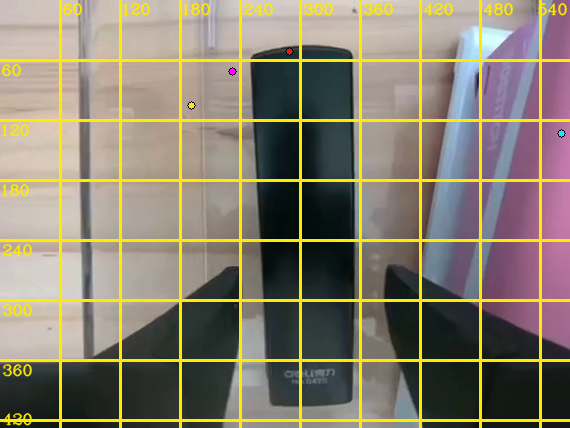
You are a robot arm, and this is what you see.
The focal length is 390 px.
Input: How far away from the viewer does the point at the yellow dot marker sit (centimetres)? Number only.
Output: 16.6
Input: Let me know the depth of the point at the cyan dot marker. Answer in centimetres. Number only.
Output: 9.6
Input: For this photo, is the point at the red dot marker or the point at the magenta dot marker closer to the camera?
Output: point at the red dot marker
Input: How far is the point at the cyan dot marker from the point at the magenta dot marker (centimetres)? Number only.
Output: 12.2
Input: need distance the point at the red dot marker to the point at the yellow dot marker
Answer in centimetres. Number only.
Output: 7.3
